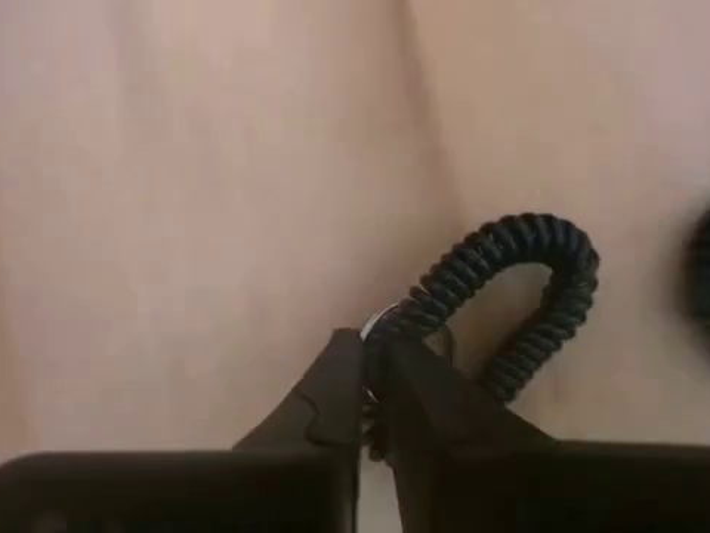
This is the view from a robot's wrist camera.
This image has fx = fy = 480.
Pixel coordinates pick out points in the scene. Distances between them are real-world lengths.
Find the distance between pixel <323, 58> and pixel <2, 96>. Best guess: 0.091 m.
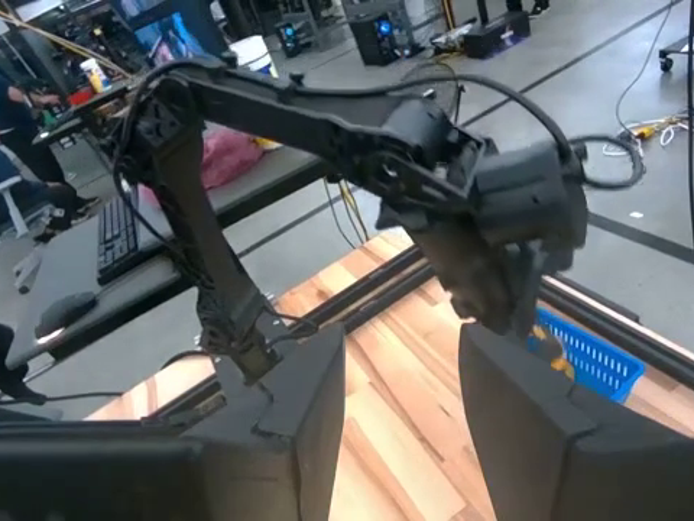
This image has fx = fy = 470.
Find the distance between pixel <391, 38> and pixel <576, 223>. Best guess: 5.334 m.
